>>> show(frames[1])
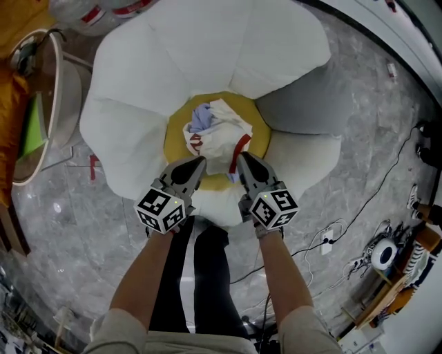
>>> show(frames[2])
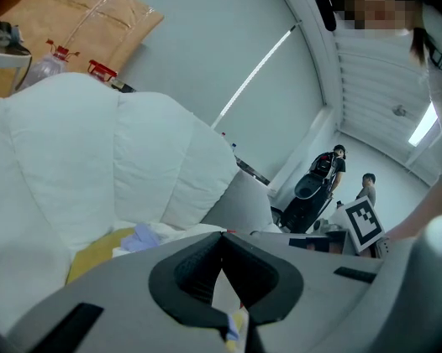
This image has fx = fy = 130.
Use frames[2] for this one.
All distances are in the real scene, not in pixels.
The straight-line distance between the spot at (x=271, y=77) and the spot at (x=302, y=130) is 134cm.
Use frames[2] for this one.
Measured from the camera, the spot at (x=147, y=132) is 28cm away.
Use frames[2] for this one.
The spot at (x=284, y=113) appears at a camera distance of 169cm.
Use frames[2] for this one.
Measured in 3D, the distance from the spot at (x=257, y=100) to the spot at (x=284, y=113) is 62cm.
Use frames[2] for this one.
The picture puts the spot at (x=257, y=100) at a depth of 136cm.
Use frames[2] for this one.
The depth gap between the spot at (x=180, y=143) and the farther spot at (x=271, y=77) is 89cm.
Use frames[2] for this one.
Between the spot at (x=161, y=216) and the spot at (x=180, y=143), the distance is 23cm.
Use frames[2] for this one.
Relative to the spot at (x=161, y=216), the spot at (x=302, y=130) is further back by 179cm.
